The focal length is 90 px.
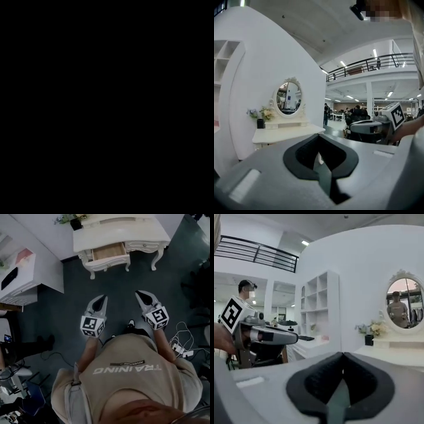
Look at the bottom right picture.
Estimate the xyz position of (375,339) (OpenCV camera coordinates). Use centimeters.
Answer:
(61.2, 25.4, 86.6)

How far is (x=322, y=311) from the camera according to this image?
167.3 cm

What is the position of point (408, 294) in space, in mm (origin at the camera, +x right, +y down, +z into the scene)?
(980, -252, 646)

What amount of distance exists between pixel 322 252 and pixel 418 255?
80.96 inches

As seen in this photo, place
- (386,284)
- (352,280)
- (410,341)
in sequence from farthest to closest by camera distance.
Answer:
(352,280) > (386,284) > (410,341)

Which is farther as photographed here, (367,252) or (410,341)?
(367,252)

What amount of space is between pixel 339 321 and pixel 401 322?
950 millimetres

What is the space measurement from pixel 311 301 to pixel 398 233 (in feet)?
6.559

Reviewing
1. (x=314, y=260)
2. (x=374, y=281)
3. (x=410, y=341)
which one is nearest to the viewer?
(x=410, y=341)

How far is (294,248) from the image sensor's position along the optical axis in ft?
12.771

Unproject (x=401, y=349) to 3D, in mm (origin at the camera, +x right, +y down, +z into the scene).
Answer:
(784, 343, 629)

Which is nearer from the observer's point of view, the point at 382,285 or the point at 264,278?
the point at 382,285

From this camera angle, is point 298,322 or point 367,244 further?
point 298,322

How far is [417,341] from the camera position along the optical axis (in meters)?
0.507

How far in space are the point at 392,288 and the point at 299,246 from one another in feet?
16.997

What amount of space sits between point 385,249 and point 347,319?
1.191m

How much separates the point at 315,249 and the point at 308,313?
1928 mm

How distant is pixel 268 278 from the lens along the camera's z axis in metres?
2.787

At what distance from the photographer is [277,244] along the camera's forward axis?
313.9 cm

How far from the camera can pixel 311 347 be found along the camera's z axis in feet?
3.953

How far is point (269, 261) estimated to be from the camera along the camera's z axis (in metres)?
2.878

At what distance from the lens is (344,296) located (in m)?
1.399

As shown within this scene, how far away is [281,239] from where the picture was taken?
3334 millimetres
